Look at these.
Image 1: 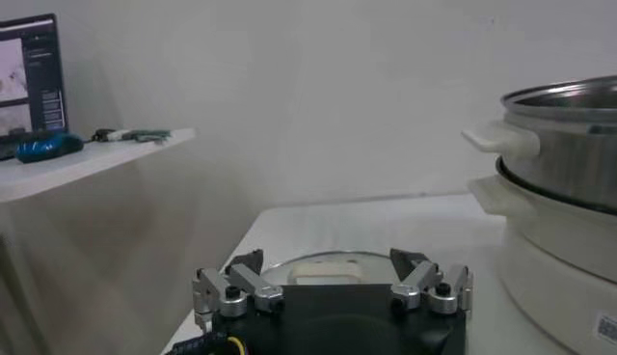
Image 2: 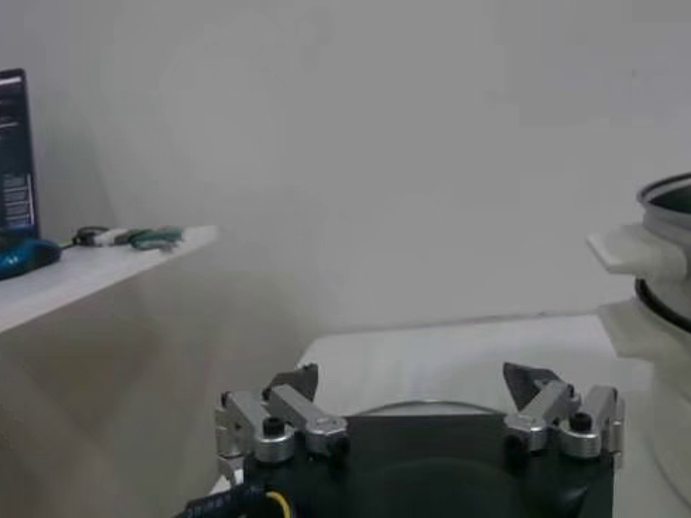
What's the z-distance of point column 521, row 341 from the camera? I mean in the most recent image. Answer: Close to 605 millimetres.
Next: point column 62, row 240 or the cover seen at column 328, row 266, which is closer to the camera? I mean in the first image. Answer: The cover seen at column 328, row 266 is closer to the camera.
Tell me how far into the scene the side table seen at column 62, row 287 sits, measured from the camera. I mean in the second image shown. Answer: The depth is 408 millimetres.
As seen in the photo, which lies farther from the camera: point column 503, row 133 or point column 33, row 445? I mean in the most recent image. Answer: I think point column 33, row 445.
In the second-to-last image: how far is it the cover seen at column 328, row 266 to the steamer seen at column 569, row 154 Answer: Approximately 236 millimetres.
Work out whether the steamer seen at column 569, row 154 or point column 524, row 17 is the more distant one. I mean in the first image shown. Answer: point column 524, row 17
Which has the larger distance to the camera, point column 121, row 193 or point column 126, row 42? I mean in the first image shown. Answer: It's point column 121, row 193.
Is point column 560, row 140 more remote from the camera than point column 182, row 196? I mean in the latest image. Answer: No
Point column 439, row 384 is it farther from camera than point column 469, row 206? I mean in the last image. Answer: No
